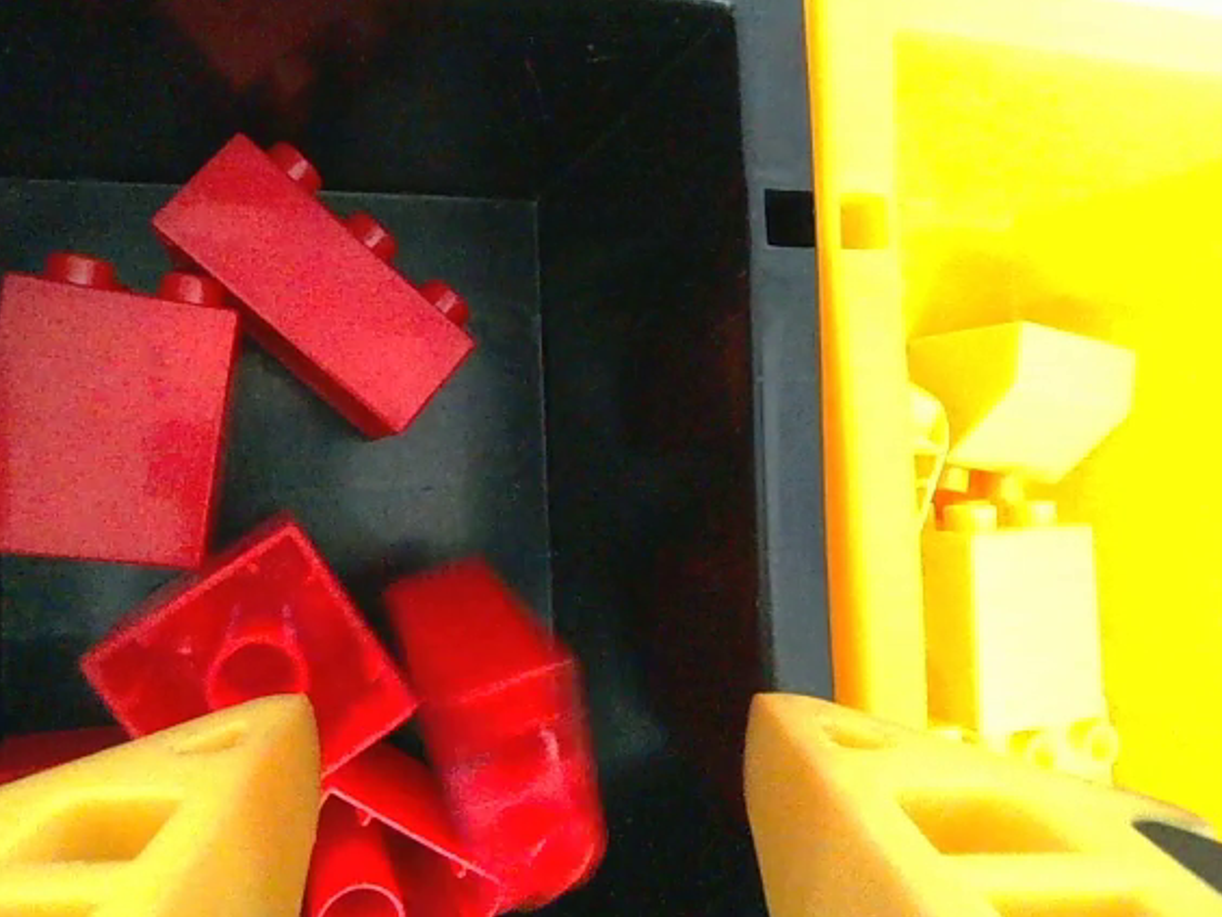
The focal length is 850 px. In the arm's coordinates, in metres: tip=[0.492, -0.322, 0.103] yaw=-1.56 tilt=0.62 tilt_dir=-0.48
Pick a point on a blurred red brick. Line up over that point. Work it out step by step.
Blurred red brick: pixel (497, 722)
Spot straight below the gripper: (476, 696)
Gap right in the image ~ 0.003 m
Gap up in the image ~ -0.003 m
Image right, in the arm's axes = (cos(yaw), sin(yaw)) = (cos(-1.56), sin(-1.56)) = (0.011, -1.000)
Image up, in the arm's axes = (-sin(yaw), cos(yaw)) = (1.000, 0.011)
Move = gap right * image right + gap up * image up = 0.003 * (0.011, -1.000) + (-0.003) * (1.000, 0.011) = (-0.003, -0.003) m
New position = tip + move = (0.492, -0.322) + (-0.003, -0.003) = (0.489, -0.325) m
Distance to move = sqrt((-0.003)**2 + (-0.003)**2) = 0.004 m
Lined up before moving (within 0.02 m)? 0.004 < 0.02, so yes
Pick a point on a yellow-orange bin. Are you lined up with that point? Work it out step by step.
Yellow-orange bin: pixel (852, 508)
Spot straight below the gripper: (476, 696)
Gap right in the image ~ 0.038 m
Gap up in the image ~ 0.026 m
Image right, in the arm's axes = (cos(yaw), sin(yaw)) = (cos(-1.56), sin(-1.56)) = (0.011, -1.000)
Image up, in the arm's axes = (-sin(yaw), cos(yaw)) = (1.000, 0.011)
Move = gap right * image right + gap up * image up = 0.038 * (0.011, -1.000) + 0.026 * (1.000, 0.011) = (0.026, -0.038) m
New position = tip + move = (0.492, -0.322) + (0.026, -0.038) = (0.518, -0.360) m
Distance to move = sqrt(0.026**2 + (-0.038)**2) = 0.046 m
Lined up (within 0.02 m)? 0.046 >= 0.02, so no
